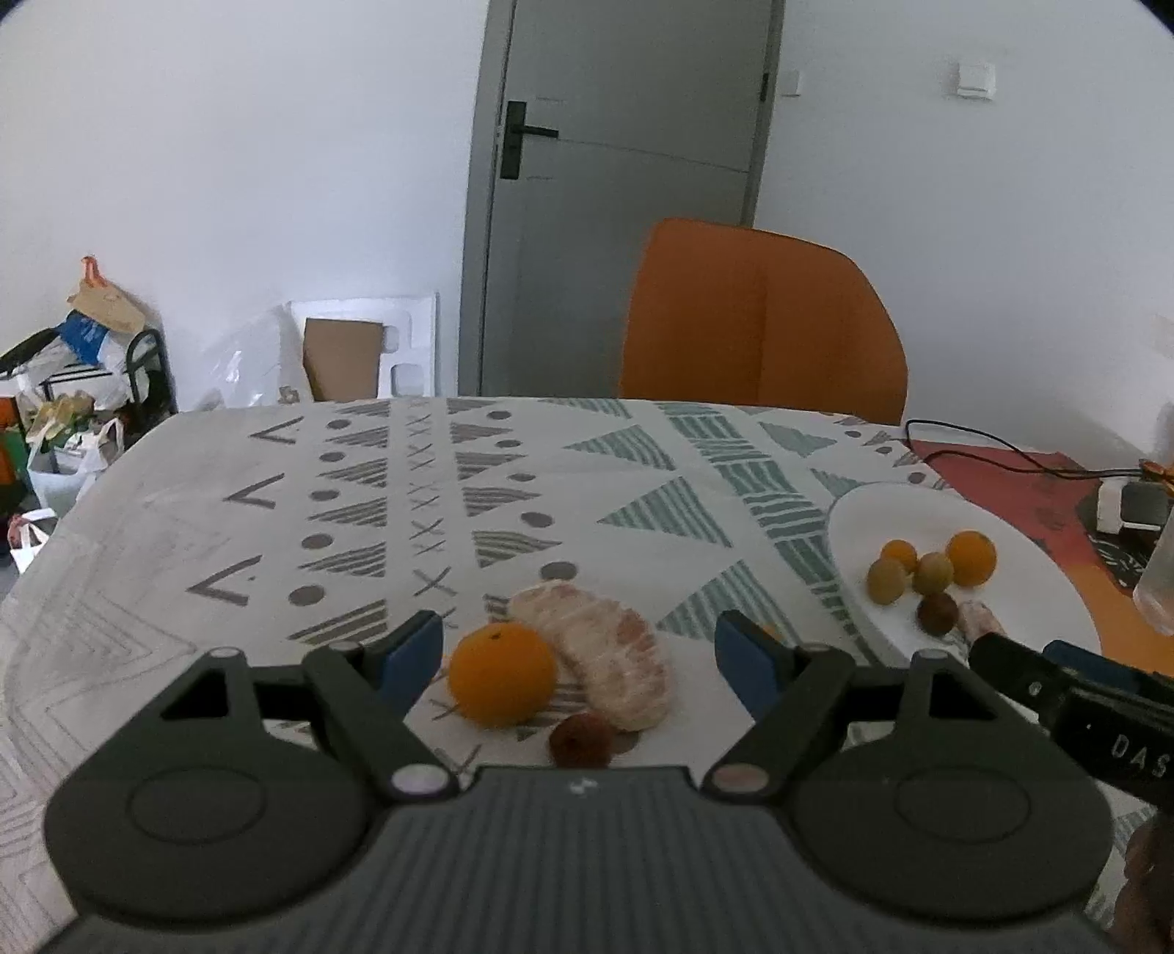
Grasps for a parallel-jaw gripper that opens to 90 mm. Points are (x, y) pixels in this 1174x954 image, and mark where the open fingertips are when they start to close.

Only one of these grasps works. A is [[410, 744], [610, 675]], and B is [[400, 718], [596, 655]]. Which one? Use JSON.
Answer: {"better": "B", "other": "slips"}

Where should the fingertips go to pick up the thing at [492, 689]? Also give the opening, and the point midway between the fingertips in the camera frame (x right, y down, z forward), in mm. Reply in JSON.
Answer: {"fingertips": [[422, 683], [582, 686]], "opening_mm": 65, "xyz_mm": [-32, 79, 208]}

